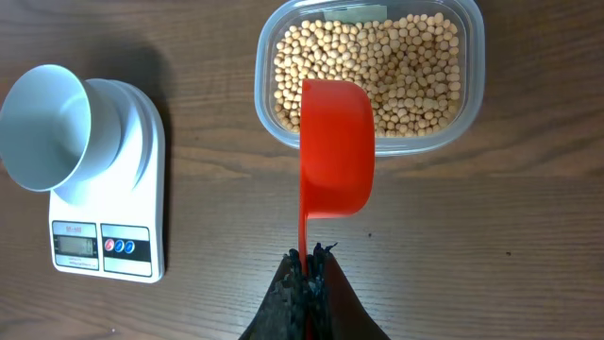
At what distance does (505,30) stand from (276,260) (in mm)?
288

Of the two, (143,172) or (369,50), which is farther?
(143,172)

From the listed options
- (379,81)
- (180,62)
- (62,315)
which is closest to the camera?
(379,81)

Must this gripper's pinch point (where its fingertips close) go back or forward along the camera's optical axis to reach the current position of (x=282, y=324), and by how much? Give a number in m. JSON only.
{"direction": "back", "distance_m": 0.033}

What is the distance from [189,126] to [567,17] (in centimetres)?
35.7

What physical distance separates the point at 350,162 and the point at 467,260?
0.21 metres

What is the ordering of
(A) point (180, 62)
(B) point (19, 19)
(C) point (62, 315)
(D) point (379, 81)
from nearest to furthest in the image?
(D) point (379, 81), (A) point (180, 62), (C) point (62, 315), (B) point (19, 19)

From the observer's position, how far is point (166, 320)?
13.12 inches

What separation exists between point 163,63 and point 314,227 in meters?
0.25

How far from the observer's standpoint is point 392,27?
0.758 feet

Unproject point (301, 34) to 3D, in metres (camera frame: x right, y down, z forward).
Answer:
(0.002, -0.106, 0.242)

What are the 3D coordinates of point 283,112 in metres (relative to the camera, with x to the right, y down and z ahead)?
(-0.012, -0.044, 0.242)

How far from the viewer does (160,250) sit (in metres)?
0.33

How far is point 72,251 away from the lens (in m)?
0.35

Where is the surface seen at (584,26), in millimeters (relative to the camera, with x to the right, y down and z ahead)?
(226, -112, 241)

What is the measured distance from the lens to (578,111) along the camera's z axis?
0.783 ft

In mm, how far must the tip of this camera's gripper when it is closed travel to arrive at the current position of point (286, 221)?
207

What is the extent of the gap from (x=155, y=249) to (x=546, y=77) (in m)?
0.39

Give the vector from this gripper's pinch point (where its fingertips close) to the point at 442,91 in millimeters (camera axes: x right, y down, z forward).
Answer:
(102, -90, 122)

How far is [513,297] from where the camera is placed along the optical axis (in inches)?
9.61

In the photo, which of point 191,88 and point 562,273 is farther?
point 191,88

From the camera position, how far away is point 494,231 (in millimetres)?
250

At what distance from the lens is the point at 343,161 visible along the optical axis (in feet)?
0.33

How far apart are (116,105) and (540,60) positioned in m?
0.39

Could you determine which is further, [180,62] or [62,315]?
[62,315]

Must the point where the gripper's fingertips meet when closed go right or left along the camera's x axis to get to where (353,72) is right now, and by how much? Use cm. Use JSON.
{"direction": "right", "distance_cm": 4.2}

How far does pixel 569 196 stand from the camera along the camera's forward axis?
0.24m
